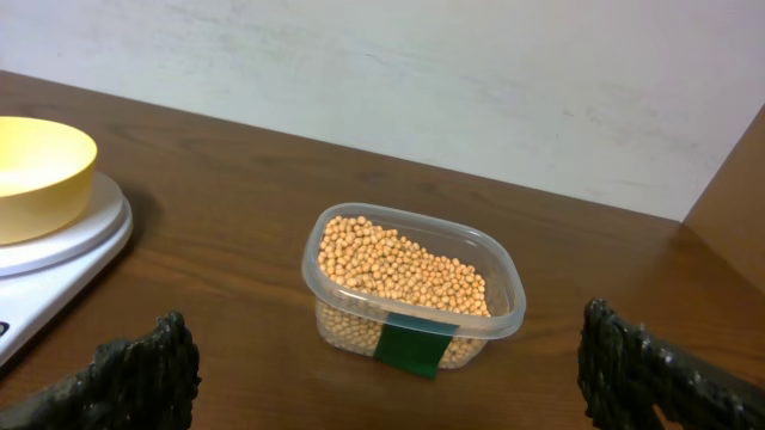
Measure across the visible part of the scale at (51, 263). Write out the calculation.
True size ~ 4.7 cm
Opposite edges: (26, 241), (76, 293)
Apparent size = sqrt((76 - 26)**2 + (293 - 241)**2) = 72 px
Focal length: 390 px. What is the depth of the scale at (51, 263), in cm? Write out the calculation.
Depth = focal length * true size / apparent size = 390 * 4.7 / 72 = 25.5 cm
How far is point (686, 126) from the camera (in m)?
0.59
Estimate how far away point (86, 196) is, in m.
0.29
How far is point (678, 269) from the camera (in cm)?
51.8
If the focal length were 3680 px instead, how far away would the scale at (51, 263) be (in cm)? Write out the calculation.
Depth = focal length * true size / apparent size = 3680 * 4.7 / 72 = 240.2 cm
